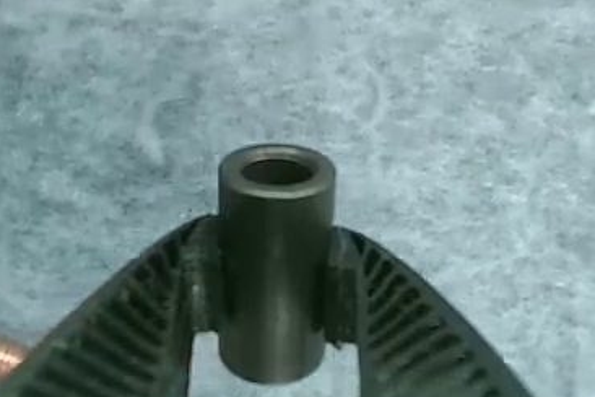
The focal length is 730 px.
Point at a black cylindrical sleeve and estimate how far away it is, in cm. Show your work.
Pixel: (277, 200)
Endpoints: (272, 383), (277, 145)
Size in the image = √((277 − 272)² + (383 − 145)²) = 238 px
Real size ≈ 3.8 cm
Depth = focal length × real size ÷ size in the image = 730 × 3.8 ÷ 238 = 11.7 cm
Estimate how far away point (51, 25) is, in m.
0.173
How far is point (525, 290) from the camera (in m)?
0.166
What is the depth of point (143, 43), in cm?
17.2
